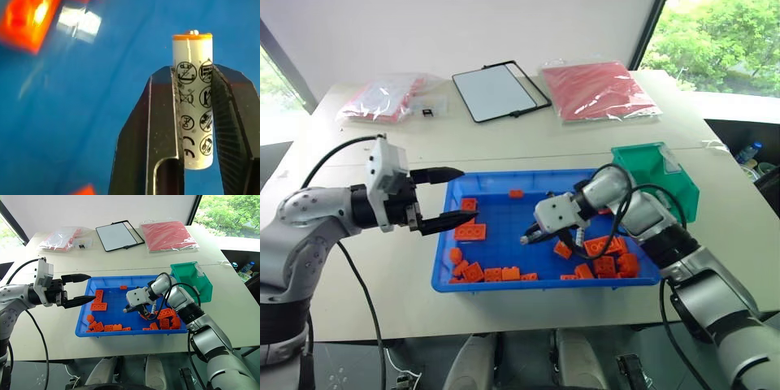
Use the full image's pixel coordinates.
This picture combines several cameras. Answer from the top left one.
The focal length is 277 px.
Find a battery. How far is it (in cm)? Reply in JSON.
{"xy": [191, 94], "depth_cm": 9.6}
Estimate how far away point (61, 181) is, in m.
0.109
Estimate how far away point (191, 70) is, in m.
0.096
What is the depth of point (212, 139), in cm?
10.0
